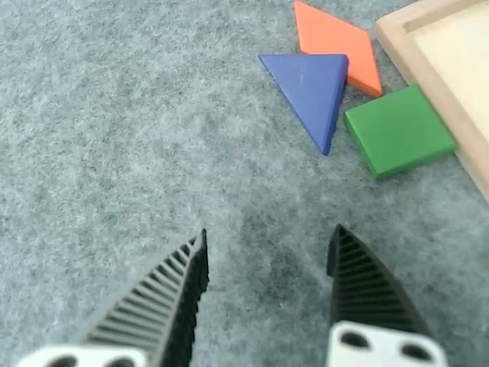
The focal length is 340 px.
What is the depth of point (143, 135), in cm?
19.3
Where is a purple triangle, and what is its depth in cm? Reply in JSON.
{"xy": [309, 87], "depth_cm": 17.0}
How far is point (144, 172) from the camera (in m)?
0.18
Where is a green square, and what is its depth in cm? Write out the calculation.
Location: (399, 132)
Endpoints: (359, 147), (438, 116)
Size in pixels = √((438 − 359)² + (147 − 116)²) = 85 px
Actual size ≈ 3.7 cm
Distance = focal length × actual size ÷ size in pixels = 340 × 3.7 ÷ 85 = 14.8 cm
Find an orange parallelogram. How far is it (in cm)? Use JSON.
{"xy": [336, 42], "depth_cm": 17.8}
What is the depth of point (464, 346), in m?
0.13
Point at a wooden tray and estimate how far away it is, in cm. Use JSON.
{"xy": [405, 46], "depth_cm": 17.1}
